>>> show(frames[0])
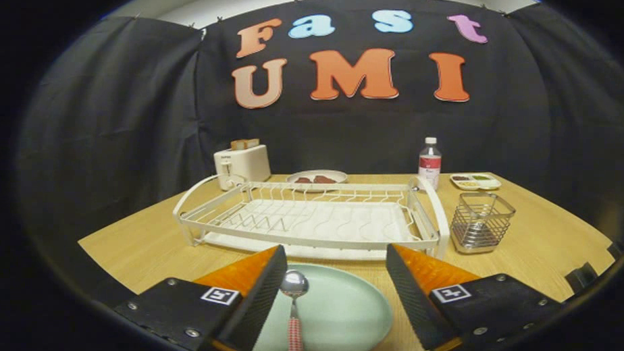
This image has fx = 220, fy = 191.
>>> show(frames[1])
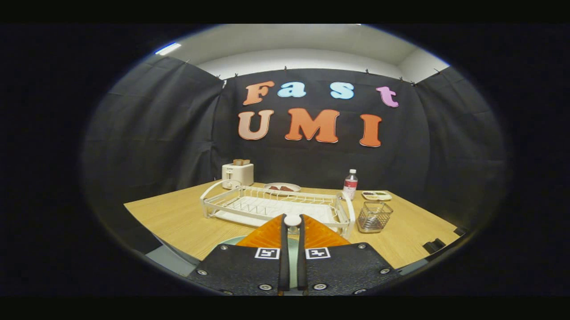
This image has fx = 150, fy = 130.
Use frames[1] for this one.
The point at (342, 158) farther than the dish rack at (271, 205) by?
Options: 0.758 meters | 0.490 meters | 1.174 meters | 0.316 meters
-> 0.316 meters
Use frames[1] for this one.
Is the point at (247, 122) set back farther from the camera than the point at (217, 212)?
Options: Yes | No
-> Yes
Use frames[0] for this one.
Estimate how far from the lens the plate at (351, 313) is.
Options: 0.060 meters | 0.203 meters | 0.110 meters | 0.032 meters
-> 0.203 meters
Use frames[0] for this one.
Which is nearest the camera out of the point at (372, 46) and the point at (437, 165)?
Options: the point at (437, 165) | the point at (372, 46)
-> the point at (437, 165)
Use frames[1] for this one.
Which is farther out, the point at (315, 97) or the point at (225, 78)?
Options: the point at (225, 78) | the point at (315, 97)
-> the point at (225, 78)
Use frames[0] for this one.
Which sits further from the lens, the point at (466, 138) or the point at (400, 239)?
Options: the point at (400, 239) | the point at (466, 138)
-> the point at (466, 138)
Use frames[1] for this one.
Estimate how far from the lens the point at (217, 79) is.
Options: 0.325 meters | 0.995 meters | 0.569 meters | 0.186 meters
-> 0.995 meters
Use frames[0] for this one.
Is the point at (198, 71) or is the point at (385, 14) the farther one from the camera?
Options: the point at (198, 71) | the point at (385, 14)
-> the point at (198, 71)
